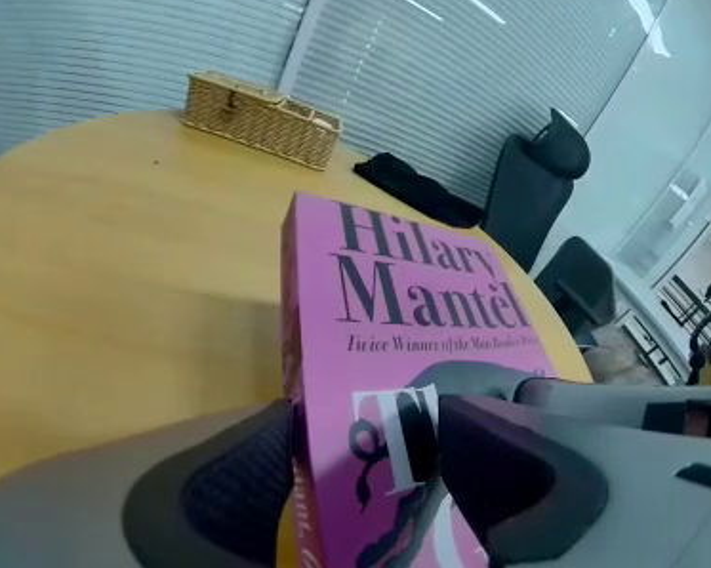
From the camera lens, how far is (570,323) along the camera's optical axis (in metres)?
1.044

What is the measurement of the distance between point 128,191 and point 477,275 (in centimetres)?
38.0

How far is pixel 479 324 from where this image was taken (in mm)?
158

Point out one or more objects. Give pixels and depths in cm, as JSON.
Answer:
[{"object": "pink book", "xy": [365, 330], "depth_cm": 11.0}]

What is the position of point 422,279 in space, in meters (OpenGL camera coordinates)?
(0.037, 0.002, -0.156)

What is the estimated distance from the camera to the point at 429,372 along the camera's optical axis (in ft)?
0.374

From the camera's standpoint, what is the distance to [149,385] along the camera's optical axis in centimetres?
17.3

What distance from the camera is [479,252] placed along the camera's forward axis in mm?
203

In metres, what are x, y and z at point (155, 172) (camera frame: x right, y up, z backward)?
(-0.270, 0.145, -0.327)

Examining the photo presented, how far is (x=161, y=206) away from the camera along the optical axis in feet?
0.957

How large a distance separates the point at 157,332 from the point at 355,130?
2.422ft

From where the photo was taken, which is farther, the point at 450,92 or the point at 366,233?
the point at 450,92

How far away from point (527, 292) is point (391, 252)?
0.518 metres

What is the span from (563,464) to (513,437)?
1.4cm

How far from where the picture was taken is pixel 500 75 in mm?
680

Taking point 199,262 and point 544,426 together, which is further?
point 199,262

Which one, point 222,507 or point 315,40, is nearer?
point 222,507

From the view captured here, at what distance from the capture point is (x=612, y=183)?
3.649ft
